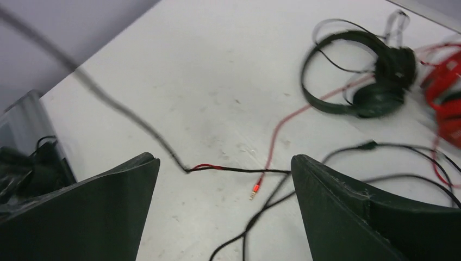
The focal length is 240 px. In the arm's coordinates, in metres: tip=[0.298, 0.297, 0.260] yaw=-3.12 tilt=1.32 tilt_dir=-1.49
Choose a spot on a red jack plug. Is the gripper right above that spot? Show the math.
Red jack plug: pixel (254, 190)
Spot straight below the gripper: (264, 207)
Gap right in the picture ≈ -0.013 m
Gap up in the picture ≈ 0.026 m
Picture right, in the arm's axes = (cos(yaw), sin(yaw)) = (cos(-3.12), sin(-3.12)) = (-1.000, -0.022)
Picture up, in the arm's axes = (-sin(yaw), cos(yaw)) = (0.022, -1.000)
Move = gap right × picture right + gap up × picture up = -0.013 × (-1.000, -0.022) + 0.026 × (0.022, -1.000) = (0.014, -0.026) m
New position = tip + move = (0.298, 0.297) + (0.014, -0.026) = (0.312, 0.271) m
Distance to move = √(0.014² + (-0.026)²) = 0.030 m
Lined up (within 0.02 m)? 0.030 ≥ 0.02, so no
